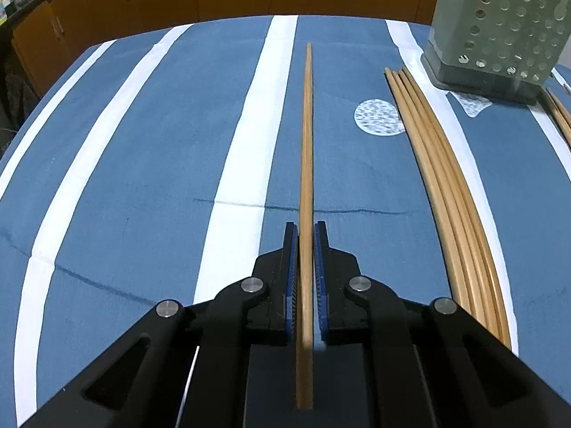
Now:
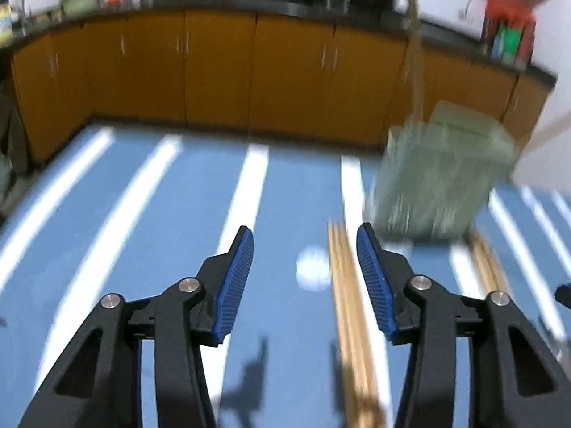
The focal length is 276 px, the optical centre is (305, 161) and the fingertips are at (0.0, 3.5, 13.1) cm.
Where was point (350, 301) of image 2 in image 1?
[436, 151]
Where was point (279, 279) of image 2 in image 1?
[337, 138]
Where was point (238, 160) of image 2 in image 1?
[262, 25]
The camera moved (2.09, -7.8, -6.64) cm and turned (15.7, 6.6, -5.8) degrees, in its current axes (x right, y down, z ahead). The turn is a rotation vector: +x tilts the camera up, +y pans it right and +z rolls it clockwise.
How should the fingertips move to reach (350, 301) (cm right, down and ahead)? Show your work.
Same point in image 1: (436, 151)
Lens distortion: too large to triangulate
Depth by eye ≈ 22.9 cm
Right of the camera ≈ 4.2 cm
Down from the camera ≈ 12.9 cm
From the fingertips = (right, down, depth) − fingertips = (4.2, 12.9, 22.9) − (0.0, 3.5, 13.1) = (4.2, 9.4, 9.8) cm
Between the fingers? no
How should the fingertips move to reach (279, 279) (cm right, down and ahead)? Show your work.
Same point in image 1: (337, 138)
Lens distortion: too large to triangulate
Depth by eye ≈ 24.1 cm
Right of the camera ≈ -2.4 cm
Down from the camera ≈ 11.0 cm
From the fingertips = (right, down, depth) − fingertips = (-2.4, 11.0, 24.1) − (0.0, 3.5, 13.1) = (-2.4, 7.5, 11.0) cm
Between the fingers? no
